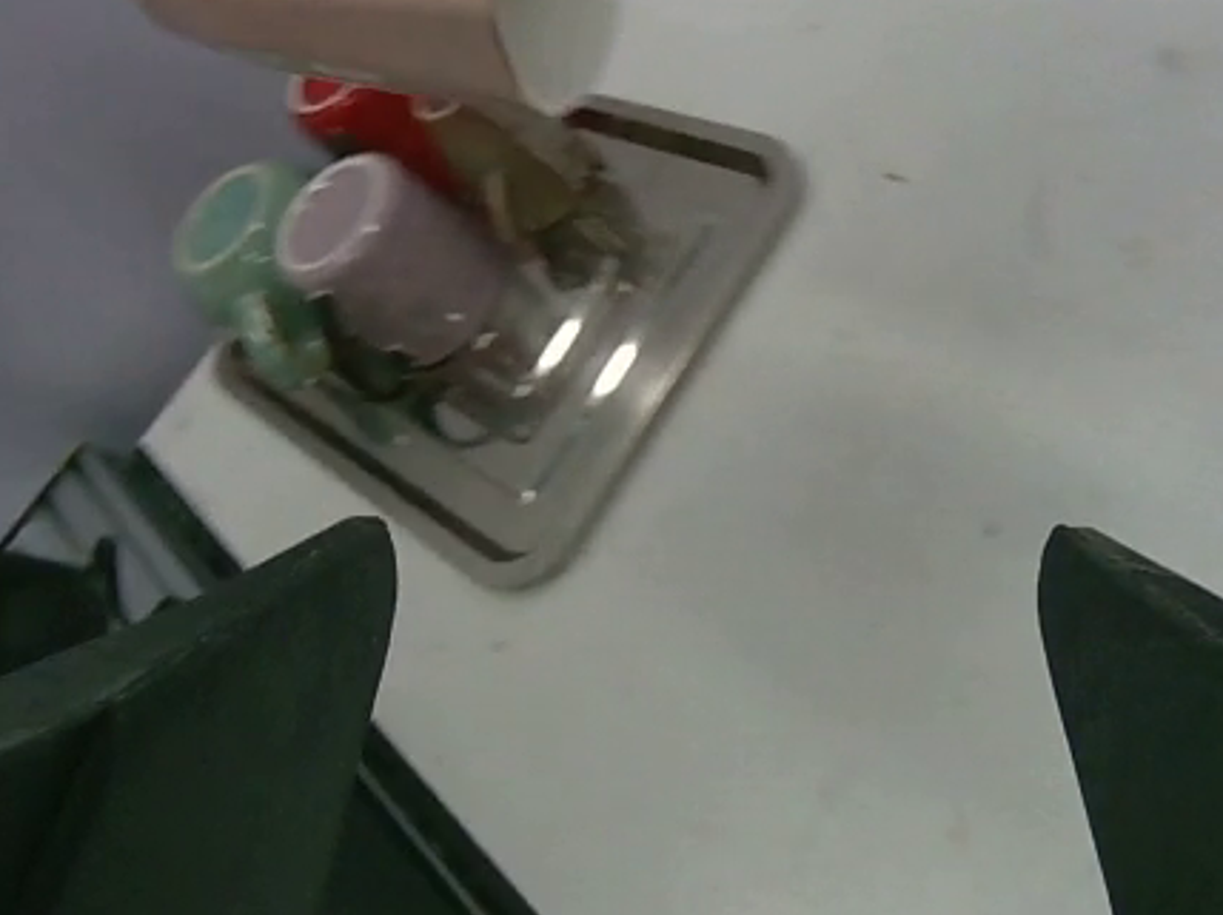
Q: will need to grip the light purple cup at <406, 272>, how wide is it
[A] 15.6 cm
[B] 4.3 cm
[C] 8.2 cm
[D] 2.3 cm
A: C
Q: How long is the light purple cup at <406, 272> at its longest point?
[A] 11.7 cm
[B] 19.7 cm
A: A
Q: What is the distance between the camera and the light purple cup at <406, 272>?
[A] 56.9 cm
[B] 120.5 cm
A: A
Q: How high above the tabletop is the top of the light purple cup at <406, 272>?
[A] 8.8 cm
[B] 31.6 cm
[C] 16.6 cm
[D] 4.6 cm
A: A
